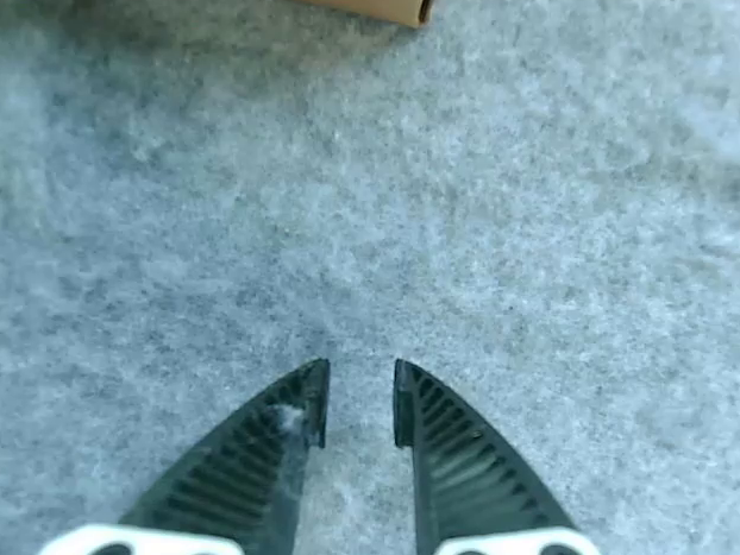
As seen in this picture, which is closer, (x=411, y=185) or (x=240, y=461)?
(x=240, y=461)

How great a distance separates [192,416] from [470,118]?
10.1 centimetres

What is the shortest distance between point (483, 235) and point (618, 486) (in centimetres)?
7.1

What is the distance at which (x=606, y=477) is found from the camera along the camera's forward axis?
0.13 m

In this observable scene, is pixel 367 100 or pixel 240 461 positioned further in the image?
pixel 367 100

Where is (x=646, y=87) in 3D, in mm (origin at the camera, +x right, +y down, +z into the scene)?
(75, -52, 144)

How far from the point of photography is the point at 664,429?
0.443 feet

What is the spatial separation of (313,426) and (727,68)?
147 millimetres

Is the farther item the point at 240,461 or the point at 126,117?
the point at 126,117

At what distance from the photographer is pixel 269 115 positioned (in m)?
0.14

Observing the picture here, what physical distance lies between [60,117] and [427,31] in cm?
9.4

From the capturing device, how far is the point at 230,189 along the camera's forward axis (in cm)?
13.3

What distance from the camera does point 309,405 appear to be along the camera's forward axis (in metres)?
0.10

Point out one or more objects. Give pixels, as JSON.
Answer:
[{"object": "box", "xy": [370, 2]}]

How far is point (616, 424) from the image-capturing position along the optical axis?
0.13 meters

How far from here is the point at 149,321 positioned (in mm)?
128

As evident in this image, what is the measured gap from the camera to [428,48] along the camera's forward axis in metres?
0.14

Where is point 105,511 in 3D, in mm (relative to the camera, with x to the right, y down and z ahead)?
(-60, 53, 123)
